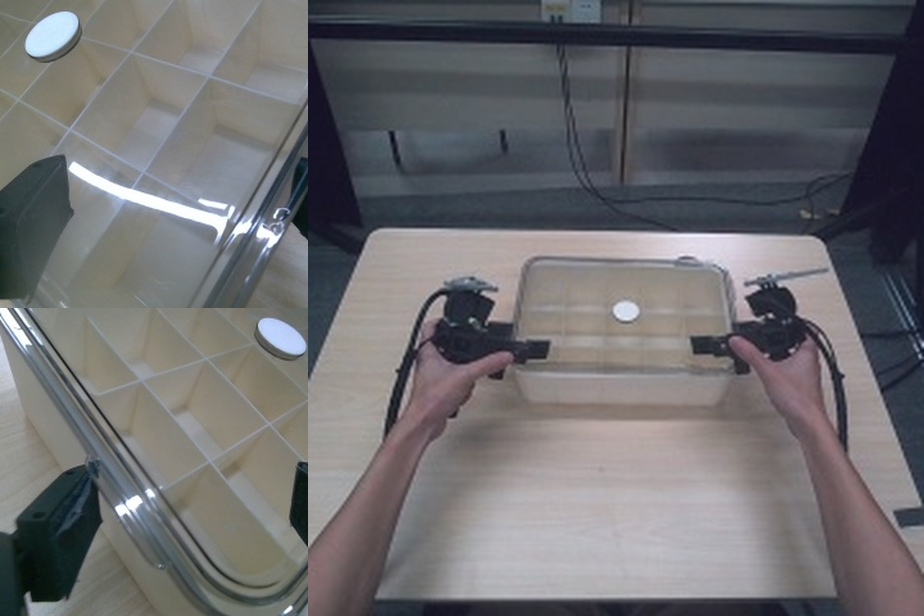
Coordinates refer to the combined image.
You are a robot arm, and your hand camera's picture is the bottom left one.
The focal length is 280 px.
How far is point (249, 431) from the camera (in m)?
0.189
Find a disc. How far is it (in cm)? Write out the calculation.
Pixel: (280, 339)
Edges: (256, 323), (302, 354)
Apparent span = sqrt((302 - 256)^2 + (354 - 323)^2) = 55 px
Actual span ≈ 3.5 cm
Depth = focal length * actual span / apparent span = 280 * 3.5 / 55 = 17.8 cm
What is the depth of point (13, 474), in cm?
16.2
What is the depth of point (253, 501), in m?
0.204
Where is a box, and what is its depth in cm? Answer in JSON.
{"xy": [204, 404], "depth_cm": 21.1}
